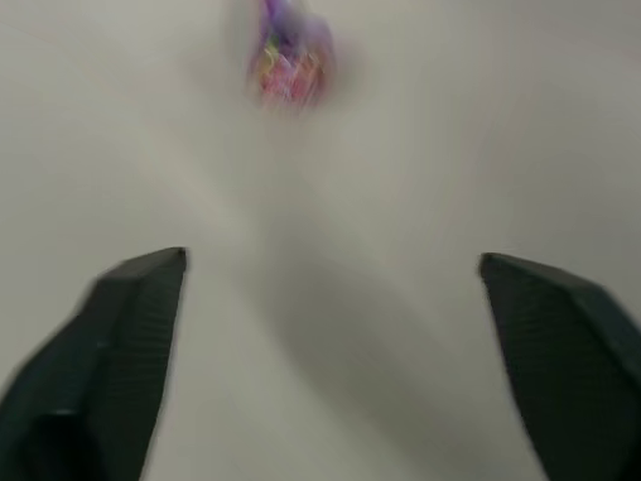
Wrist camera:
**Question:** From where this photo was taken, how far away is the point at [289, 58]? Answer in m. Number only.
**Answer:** 0.176

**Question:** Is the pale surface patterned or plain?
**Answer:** It looks plain, with just soft blurry shadows on it.

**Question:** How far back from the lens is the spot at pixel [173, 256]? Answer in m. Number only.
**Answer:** 0.093

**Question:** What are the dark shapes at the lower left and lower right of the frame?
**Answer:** Probably the gripper's fingers

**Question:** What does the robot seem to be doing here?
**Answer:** It seems to be moving its open gripper over a pale surface, perhaps to pick up a small item.

